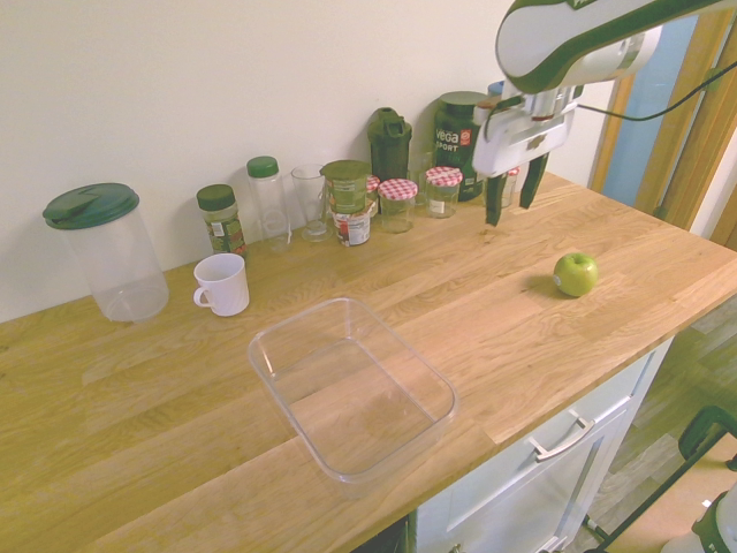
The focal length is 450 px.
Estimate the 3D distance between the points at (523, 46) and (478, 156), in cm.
17.1
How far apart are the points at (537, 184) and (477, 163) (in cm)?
16.7
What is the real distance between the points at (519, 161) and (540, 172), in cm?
9.1
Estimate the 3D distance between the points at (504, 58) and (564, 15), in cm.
7.0
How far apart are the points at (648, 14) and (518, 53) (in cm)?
11.9
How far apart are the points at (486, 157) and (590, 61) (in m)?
0.17
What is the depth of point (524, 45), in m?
0.44
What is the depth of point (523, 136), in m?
0.61
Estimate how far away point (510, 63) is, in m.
0.46
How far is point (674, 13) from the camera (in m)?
0.35
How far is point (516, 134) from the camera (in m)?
0.60
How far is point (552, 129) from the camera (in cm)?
65.4
